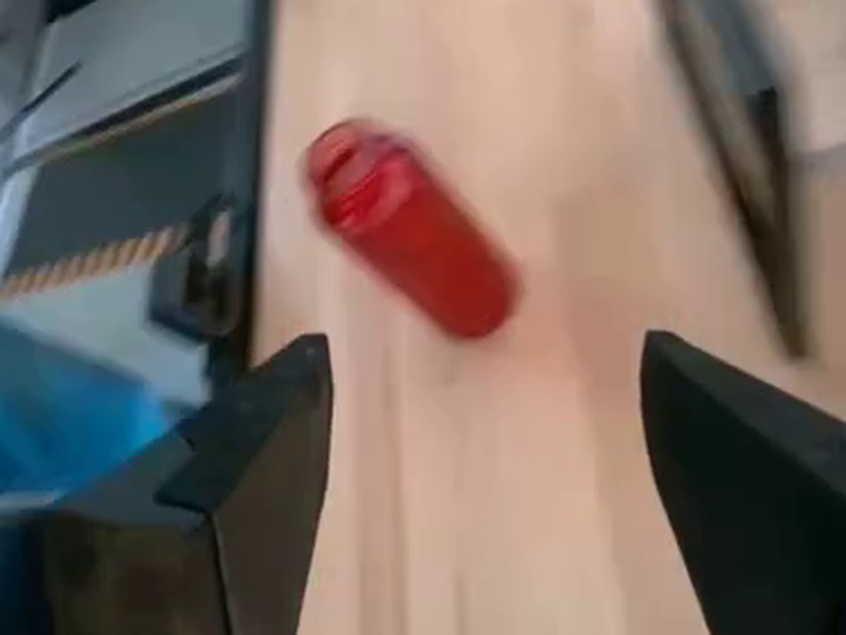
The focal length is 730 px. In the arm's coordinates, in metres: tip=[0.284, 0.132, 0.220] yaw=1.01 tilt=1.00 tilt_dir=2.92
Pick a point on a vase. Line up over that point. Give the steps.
Vase: at (412, 260)
Where the gripper would land: (714, 566)
Error right in the image: about -0.088 m
Error up in the image: about 0.118 m
Image right, in the arm's axes = (cos(yaw), sin(yaw)) = (cos(1.01), sin(1.01)) = (0.532, 0.847)
Image up, in the arm's axes = (-sin(yaw), cos(yaw)) = (-0.847, 0.532)
Move = error right * image right + error up * image up = -0.088 * (0.532, 0.847) + 0.118 * (-0.847, 0.532) = (-0.147, -0.012) m
Goal = tip + move = (0.284, 0.132) + (-0.147, -0.012) = (0.137, 0.120) m
Distance to move = sqrt((-0.147)^2 + (-0.012)^2) = 0.147 m
Lined up to begin with (within 0.02 m)? 0.147 >= 0.02, so no
